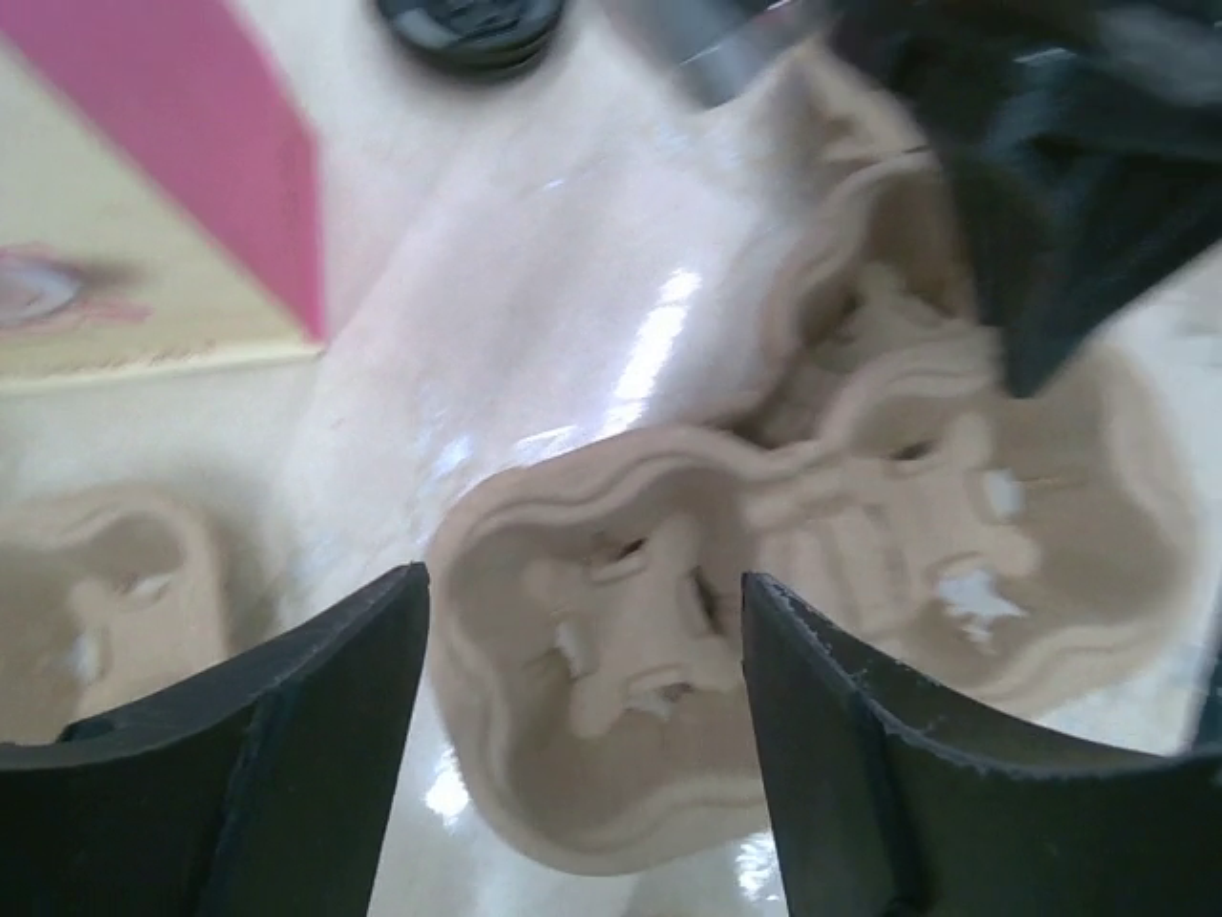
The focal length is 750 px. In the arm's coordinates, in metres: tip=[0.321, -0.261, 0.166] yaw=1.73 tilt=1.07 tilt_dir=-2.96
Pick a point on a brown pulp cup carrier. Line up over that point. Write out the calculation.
Brown pulp cup carrier: pixel (111, 577)
Going straight down, the gripper lands at: (606, 604)
Error right in the image: about -0.192 m
Error up in the image: about 0.013 m
Image right, in the arm's axes = (cos(yaw), sin(yaw)) = (cos(1.73), sin(1.73)) = (-0.159, 0.987)
Image up, in the arm's axes = (-sin(yaw), cos(yaw)) = (-0.987, -0.159)
Move = error right * image right + error up * image up = -0.192 * (-0.159, 0.987) + 0.013 * (-0.987, -0.159) = (0.018, -0.192) m
Goal = tip + move = (0.321, -0.261) + (0.018, -0.192) = (0.339, -0.453) m
Length of the move = sqrt(0.018^2 + (-0.192)^2) = 0.193 m
Lined up before moving (within 0.02 m)? 0.193 >= 0.02, so no
